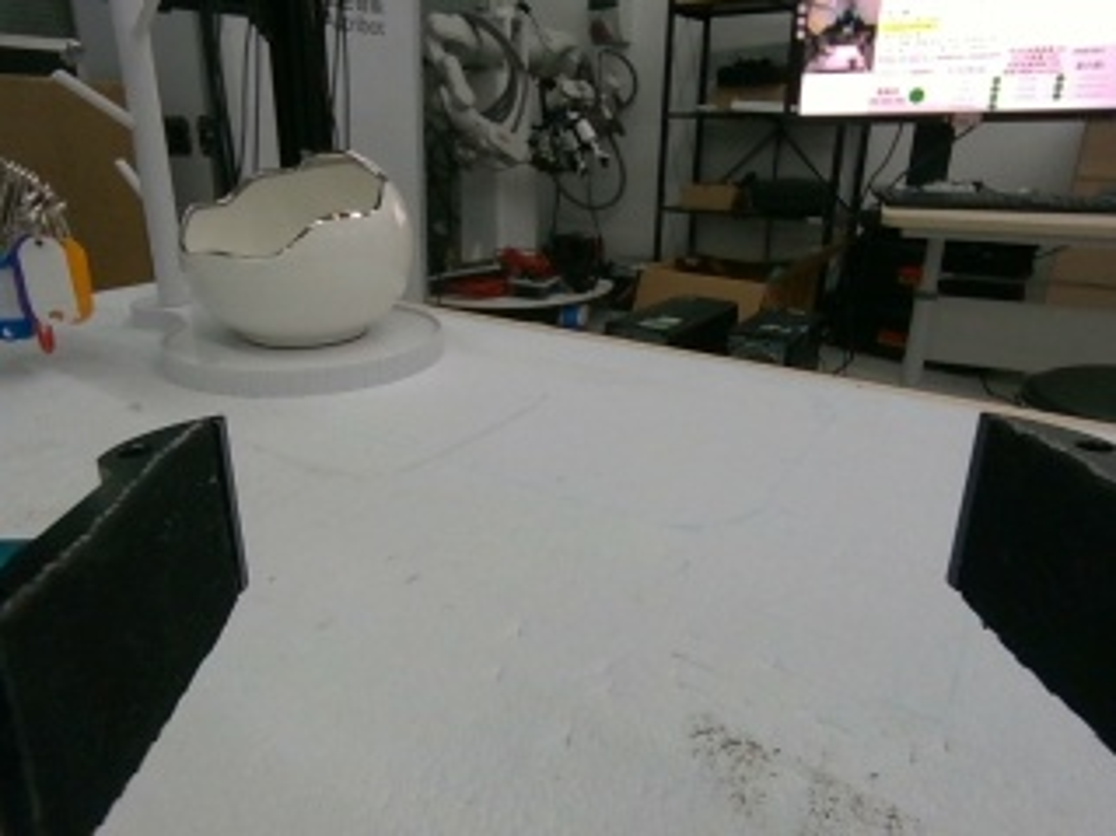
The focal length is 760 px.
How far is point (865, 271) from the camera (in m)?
2.59
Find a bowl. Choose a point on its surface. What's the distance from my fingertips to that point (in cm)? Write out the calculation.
Where the fingertips would meet: at (573, 460), depth ~ 11.2 cm
Bowl: at (295, 250), depth ~ 38.9 cm
Forward = object depth - fingertip depth = 38.9 - 11.2 = 27.7 cm
Right of the fingertips ~ -12.0 cm
Down from the fingertips ~ -9.1 cm
Distance = sqrt(forward**2 + right**2 + down**2) = sqrt(27.7**2 + (-12.0)**2 + (-9.1)**2) = 31.5 cm
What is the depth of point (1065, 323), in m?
1.72
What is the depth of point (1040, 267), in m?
1.99
